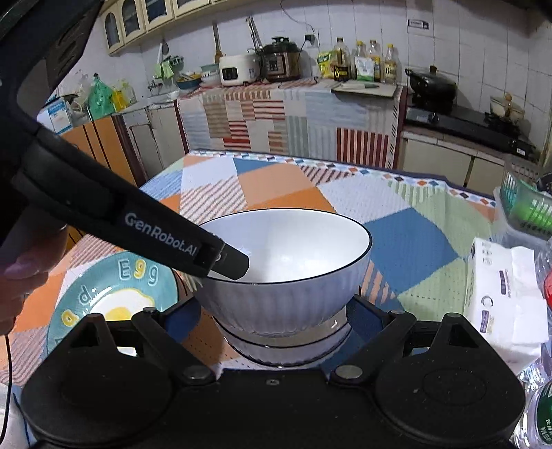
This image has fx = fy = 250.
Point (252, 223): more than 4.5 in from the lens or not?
Yes
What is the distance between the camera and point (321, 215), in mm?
About 165 mm
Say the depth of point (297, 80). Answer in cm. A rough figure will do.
About 124 cm
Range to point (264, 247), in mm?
About 178 mm
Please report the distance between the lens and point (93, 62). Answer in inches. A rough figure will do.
About 58 in
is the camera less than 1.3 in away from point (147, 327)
No
